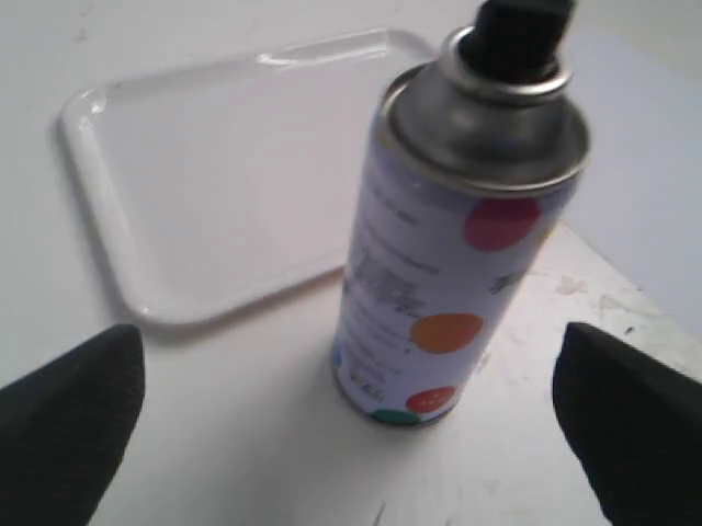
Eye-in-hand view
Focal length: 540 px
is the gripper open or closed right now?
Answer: The gripper is open.
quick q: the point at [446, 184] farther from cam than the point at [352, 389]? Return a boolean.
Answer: False
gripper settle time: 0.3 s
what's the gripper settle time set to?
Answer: 0.3 s
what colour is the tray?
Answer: The tray is white.
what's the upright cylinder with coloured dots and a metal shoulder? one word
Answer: Can
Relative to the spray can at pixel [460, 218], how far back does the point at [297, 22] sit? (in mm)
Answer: 299 millimeters
